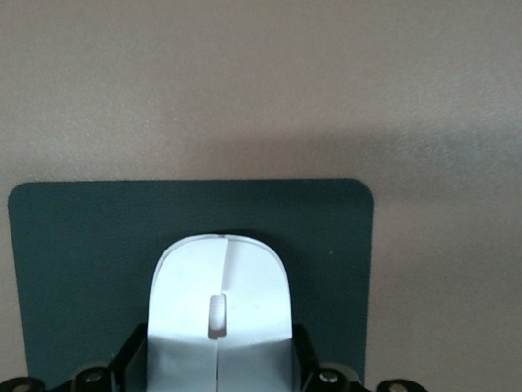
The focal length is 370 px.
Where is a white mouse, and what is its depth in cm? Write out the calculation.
Position in the image: (220, 321)
Edges: (148, 337), (290, 337)
Size in pixels = 290 − 148 = 142 px
Real size ≈ 5.5 cm
Distance = focal length × real size ÷ size in pixels = 370 × 5.5 ÷ 142 = 14.3 cm
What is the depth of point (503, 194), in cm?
16.0
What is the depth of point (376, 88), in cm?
15.5
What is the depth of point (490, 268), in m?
0.17
